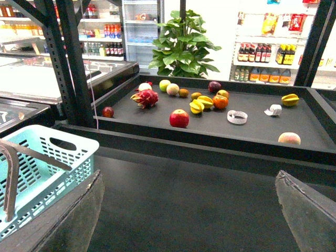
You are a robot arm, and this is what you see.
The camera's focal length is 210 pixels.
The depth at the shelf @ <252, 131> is 97.6 centimeters.
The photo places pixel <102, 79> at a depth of 122.4 centimeters.
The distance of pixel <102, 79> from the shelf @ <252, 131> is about 87.3 centimeters.
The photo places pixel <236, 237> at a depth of 53.9 centimeters.
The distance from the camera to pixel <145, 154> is 83.9 centimeters.
